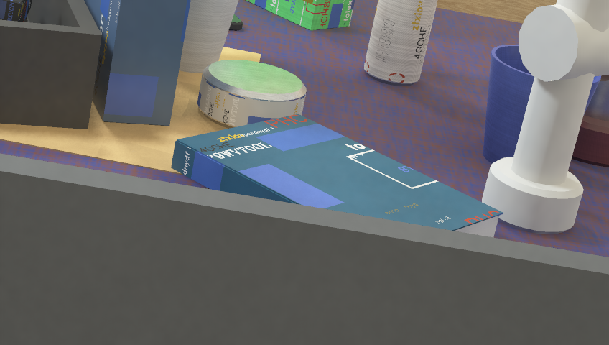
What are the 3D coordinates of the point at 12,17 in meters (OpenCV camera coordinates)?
(-0.218, -0.115, 1.100)

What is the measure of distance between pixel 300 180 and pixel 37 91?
0.687 ft

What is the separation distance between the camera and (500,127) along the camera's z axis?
1193 mm

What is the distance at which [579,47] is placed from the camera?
1.031 metres

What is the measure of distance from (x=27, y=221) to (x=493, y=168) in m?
0.509

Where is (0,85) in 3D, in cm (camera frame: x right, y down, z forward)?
(-22.1, -6.3, 107.4)

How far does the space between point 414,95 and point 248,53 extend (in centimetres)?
15.8

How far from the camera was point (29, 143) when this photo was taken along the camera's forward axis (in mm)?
1062

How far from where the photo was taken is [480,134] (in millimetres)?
1274

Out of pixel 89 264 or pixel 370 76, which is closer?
pixel 89 264

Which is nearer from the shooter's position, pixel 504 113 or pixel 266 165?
pixel 266 165

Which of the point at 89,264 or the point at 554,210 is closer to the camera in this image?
the point at 89,264

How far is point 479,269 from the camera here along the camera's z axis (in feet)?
2.248

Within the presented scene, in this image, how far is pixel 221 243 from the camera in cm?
67.8

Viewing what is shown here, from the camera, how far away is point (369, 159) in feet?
3.612

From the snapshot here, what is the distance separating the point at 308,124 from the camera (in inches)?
45.08

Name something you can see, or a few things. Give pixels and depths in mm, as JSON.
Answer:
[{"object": "can", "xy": [248, 93], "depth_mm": 1152}]

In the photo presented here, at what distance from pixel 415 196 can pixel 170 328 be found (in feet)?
1.268
